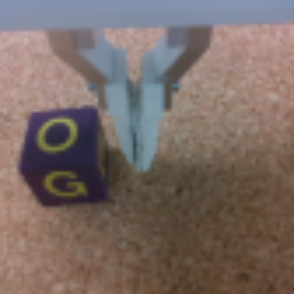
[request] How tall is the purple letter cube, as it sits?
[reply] 0.035 meters
